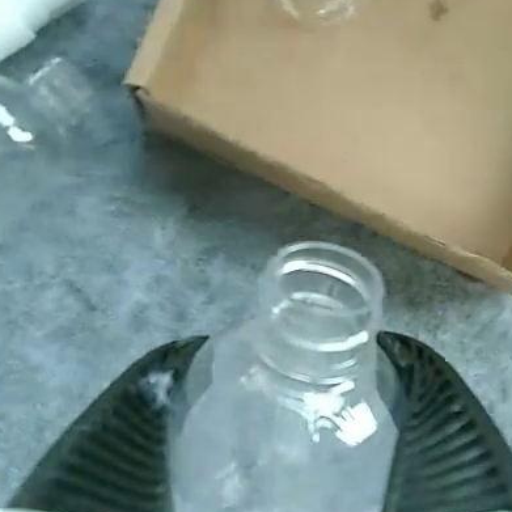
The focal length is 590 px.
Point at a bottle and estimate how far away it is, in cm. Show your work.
Position in the image: (286, 432)
Edge pixels: (182, 396), (394, 396)
Apparent span = 394 - 182 = 212 px
True span ≈ 3.8 cm
Depth = focal length * true span / apparent span = 590 * 3.8 / 212 = 10.6 cm
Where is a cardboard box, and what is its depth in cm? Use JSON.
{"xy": [474, 134], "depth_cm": 23.0}
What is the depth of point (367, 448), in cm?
10.8
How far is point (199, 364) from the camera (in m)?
0.110
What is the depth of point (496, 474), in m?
0.084
